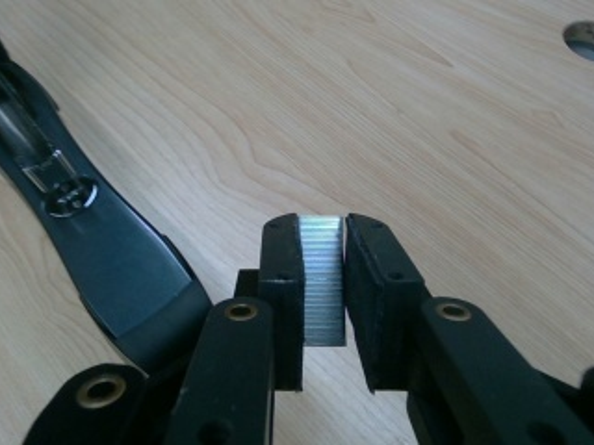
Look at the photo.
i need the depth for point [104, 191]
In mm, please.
214 millimeters
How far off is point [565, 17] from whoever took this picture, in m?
0.320 meters
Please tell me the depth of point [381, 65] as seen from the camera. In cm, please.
28.8 centimeters
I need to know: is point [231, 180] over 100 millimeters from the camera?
yes
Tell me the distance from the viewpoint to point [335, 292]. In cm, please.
10.3 centimeters
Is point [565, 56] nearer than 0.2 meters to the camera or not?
no
